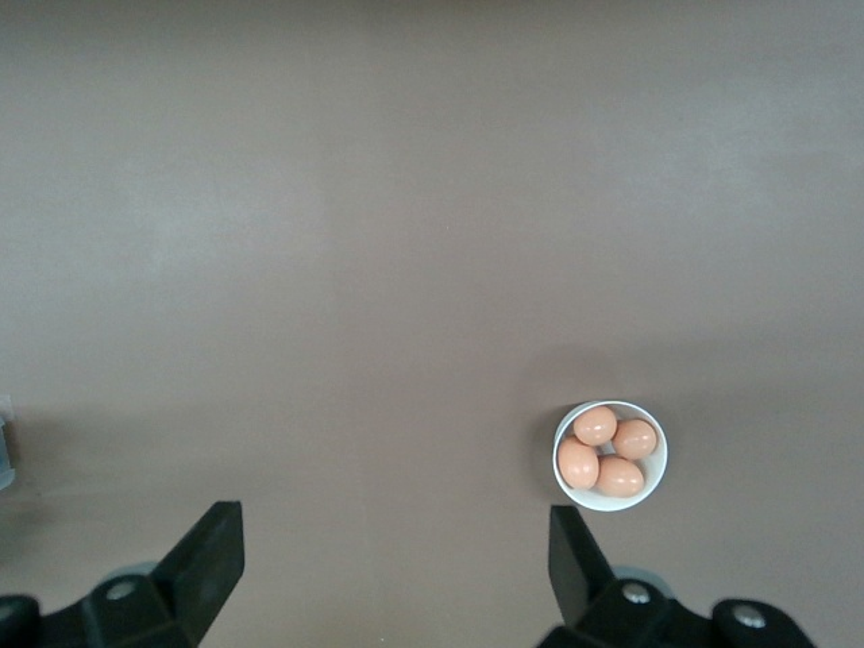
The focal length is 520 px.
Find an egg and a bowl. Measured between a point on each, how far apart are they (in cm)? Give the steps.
Egg: pixel (577, 459), depth ≈ 54.0 cm
Bowl: pixel (652, 466), depth ≈ 55.6 cm
Difference across the image ≈ 8.7 cm
Depth difference = 55.6 − 54.0 = 1.6 cm
Straight-line distance = √(difference across the image² + depth difference²) = √(8.7² + 1.6²) = 8.8 cm
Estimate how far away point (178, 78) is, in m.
0.533
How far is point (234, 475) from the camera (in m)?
0.588
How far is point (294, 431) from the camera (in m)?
0.582
